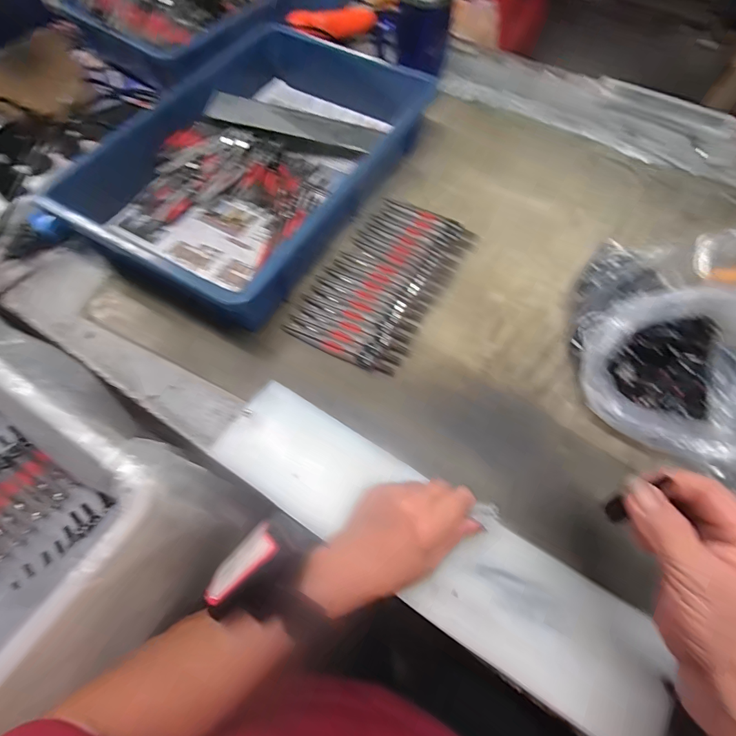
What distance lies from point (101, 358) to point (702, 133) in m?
0.863

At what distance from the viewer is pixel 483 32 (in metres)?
0.912

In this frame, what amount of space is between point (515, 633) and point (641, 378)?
0.276m

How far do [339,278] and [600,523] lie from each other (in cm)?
35.5

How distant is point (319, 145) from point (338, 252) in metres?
0.182

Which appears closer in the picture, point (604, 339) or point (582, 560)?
point (582, 560)

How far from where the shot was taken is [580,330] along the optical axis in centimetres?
40.6

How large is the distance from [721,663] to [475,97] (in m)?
0.738

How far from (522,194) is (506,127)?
150 mm

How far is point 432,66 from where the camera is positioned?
0.622 m

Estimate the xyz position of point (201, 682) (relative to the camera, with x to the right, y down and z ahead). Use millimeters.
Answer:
(-105, 199, 243)

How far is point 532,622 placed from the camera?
1.004 ft

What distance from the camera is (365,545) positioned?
0.890 ft

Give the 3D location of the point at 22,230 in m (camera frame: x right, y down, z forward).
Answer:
(-0.399, -0.157, 0.456)

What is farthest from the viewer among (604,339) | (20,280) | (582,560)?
(20,280)

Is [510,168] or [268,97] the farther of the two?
[268,97]

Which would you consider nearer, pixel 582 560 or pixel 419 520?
pixel 419 520

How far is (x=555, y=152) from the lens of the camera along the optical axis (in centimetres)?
57.7

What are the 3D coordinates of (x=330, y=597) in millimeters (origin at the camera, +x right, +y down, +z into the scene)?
(-25, 157, 264)

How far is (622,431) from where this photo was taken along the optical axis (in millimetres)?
360

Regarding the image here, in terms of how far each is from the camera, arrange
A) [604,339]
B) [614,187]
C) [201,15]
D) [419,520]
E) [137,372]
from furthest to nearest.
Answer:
[201,15] > [614,187] > [137,372] > [604,339] > [419,520]

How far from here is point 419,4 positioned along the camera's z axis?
1.849ft

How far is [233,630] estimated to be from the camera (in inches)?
10.29
